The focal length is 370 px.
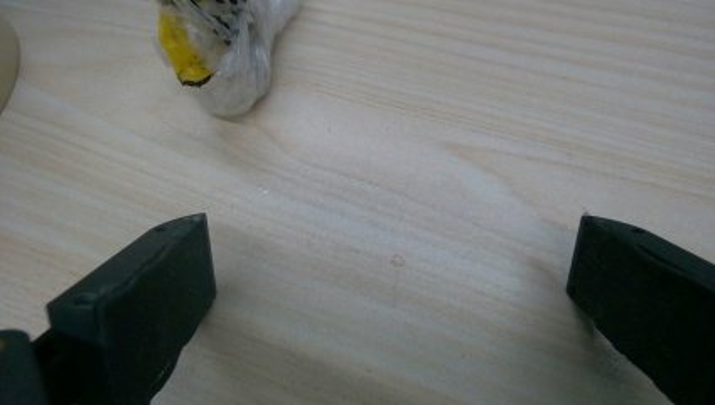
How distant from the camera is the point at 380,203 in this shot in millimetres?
108

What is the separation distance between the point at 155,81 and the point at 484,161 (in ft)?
0.39

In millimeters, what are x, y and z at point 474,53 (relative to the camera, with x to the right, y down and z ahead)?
(44, -56, 137)

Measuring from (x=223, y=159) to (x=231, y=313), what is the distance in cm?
4.8

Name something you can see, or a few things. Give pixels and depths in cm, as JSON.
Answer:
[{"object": "small wrapped packet", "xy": [220, 51], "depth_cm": 10.2}]

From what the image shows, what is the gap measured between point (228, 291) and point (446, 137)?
8.0 cm

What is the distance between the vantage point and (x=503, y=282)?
97 millimetres

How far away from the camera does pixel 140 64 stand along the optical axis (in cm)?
13.5

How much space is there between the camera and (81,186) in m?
0.11

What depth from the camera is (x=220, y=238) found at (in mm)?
104

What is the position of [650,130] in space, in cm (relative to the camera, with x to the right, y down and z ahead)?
(9.7, -2.4, 12.0)

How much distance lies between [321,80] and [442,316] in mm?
89

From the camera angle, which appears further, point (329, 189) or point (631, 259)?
point (329, 189)

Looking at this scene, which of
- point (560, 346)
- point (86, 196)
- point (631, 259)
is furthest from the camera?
point (86, 196)

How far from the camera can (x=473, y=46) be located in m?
0.14

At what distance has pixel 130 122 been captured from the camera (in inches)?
4.83

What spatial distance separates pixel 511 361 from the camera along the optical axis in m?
0.09

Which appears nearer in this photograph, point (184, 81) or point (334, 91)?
point (184, 81)
